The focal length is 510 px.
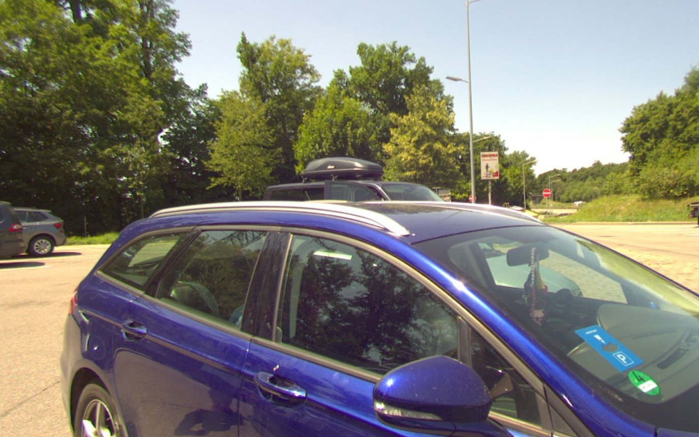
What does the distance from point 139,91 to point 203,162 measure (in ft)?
24.3

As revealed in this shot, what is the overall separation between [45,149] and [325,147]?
16.1 m

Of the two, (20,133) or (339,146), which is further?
(339,146)

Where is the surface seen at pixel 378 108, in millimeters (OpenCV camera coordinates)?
(4278, -15376, 72636)

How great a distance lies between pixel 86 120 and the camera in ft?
87.1

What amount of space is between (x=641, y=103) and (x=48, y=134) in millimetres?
50042

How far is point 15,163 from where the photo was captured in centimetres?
2507

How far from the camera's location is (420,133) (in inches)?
930

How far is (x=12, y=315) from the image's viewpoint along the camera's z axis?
25.3 ft

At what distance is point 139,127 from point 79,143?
3.21 m

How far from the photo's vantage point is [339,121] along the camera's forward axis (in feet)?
113

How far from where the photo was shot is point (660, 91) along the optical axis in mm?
45043

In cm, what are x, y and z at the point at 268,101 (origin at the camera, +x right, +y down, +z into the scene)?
(-727, -1039, 4667)

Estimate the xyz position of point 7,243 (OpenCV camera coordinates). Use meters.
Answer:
(-8.76, 0.62, 13.97)

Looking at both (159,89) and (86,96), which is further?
(159,89)

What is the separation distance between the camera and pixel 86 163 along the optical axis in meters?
26.5

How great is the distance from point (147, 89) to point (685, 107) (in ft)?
147

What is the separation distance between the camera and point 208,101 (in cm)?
4914

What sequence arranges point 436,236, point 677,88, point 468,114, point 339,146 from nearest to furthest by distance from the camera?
point 436,236 < point 468,114 < point 339,146 < point 677,88

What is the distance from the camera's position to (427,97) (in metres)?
24.4

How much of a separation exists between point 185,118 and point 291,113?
497 inches

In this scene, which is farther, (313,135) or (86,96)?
(313,135)

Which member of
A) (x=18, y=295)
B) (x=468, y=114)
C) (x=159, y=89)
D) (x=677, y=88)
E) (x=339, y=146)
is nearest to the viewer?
(x=18, y=295)
